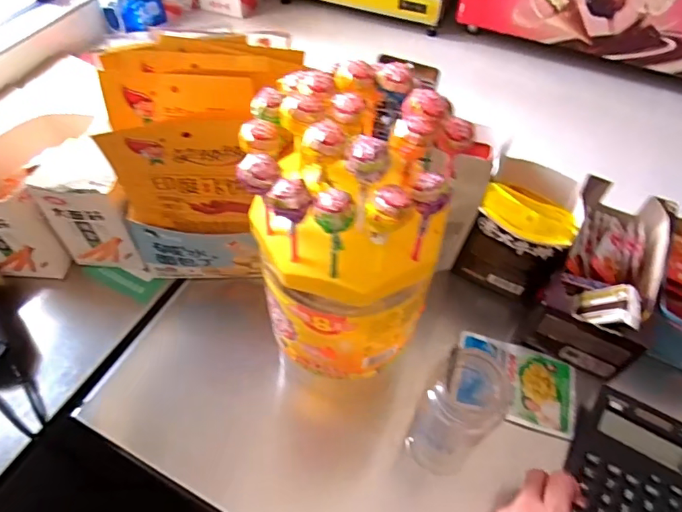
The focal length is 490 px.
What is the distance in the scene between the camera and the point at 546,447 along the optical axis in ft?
1.608

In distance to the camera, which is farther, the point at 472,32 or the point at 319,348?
the point at 472,32

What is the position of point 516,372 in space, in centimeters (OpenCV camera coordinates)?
(18.9, 12.5, 52.4)

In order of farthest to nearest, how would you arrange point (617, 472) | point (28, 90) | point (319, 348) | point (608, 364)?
point (28, 90) → point (608, 364) → point (617, 472) → point (319, 348)

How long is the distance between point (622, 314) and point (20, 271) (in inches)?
25.04

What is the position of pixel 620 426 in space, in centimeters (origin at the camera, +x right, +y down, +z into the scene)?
(27.0, 16.5, 47.4)

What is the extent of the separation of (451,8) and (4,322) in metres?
2.304

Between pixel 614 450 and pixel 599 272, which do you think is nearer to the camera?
pixel 614 450

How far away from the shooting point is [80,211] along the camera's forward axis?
0.494 m

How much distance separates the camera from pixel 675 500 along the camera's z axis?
0.442m

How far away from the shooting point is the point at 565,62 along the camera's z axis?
7.373 feet

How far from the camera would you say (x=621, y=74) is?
7.209 ft

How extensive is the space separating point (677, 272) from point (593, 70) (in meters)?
2.063

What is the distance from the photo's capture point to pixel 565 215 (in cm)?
49.6

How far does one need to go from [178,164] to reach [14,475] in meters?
0.340

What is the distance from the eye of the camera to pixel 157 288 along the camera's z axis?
573 mm

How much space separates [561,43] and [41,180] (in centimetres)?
230.6

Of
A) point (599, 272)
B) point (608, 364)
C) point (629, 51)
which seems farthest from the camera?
point (629, 51)

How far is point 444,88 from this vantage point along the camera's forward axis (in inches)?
98.39

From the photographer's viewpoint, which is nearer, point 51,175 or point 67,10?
point 51,175

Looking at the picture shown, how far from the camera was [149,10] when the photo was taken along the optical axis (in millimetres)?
2126

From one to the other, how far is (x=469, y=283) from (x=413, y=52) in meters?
2.121

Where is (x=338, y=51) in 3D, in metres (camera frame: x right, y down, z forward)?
(-0.014, -1.079, 2.542)
